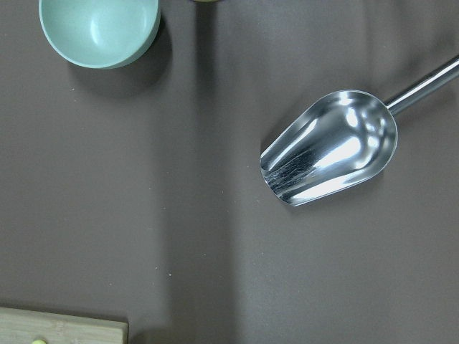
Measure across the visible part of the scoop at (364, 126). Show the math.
Actual span ≈ 8.9 cm
Endpoints: (350, 89), (381, 170)
Span in pixels = sqrt((381 - 350)^2 + (170 - 89)^2) = 87 px
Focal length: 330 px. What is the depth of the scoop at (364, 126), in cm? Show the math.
Distance from the camera = focal length * actual span / span in pixels = 330 * 8.9 / 87 = 33.8 cm
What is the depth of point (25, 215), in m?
0.433
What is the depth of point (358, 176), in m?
0.354
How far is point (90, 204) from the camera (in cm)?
42.1
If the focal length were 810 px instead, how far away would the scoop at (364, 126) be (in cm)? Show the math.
Distance from the camera = focal length * actual span / span in pixels = 810 * 8.9 / 87 = 82.9 cm
